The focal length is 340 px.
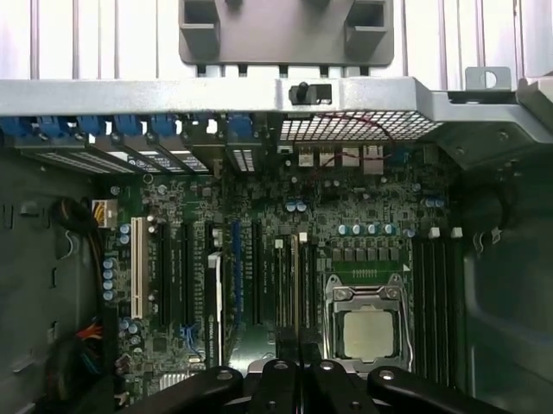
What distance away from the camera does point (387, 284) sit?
0.305 metres

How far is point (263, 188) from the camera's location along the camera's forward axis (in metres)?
0.308

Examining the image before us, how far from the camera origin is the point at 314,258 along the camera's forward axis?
30.3 cm

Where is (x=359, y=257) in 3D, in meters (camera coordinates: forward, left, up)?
(0.301, -0.074, -0.040)

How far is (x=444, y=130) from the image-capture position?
0.248m

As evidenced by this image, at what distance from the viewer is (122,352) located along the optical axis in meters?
0.298

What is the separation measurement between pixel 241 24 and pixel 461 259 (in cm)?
30.2

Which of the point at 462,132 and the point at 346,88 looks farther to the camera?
the point at 462,132

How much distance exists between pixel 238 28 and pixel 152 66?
91 mm

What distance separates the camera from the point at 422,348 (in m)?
0.303

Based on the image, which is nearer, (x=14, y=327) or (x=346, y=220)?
(x=14, y=327)

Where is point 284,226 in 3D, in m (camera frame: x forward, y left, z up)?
(0.304, -0.009, -0.013)

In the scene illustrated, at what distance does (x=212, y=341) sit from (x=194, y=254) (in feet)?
0.298

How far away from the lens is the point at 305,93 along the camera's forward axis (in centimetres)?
15.9

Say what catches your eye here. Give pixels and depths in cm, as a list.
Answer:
- processor (367, 331): 29.7 cm

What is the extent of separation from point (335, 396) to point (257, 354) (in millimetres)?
223

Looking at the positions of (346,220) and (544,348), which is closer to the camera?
(544,348)

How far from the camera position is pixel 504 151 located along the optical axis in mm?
213
